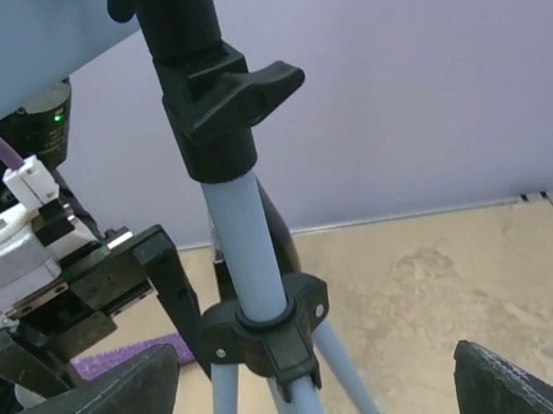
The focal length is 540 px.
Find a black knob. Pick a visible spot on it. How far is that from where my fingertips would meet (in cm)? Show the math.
Where the fingertips would meet: pixel (310, 382), depth ~ 14.8 cm
Black knob: pixel (243, 98), depth ~ 14.1 cm
Ahead = object depth - fingertip depth = 14.1 - 14.8 = -0.7 cm
Right of the fingertips ~ -1.8 cm
Down from the fingertips ~ -7.6 cm
Total distance = sqrt(ahead**2 + right**2 + down**2) = sqrt((-0.7)**2 + (-1.8)**2 + (-7.6)**2) = 7.8 cm
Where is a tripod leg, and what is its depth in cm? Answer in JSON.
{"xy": [327, 340], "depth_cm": 29.7}
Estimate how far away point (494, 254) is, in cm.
70.2
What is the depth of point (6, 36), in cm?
14.4
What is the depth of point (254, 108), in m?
0.145
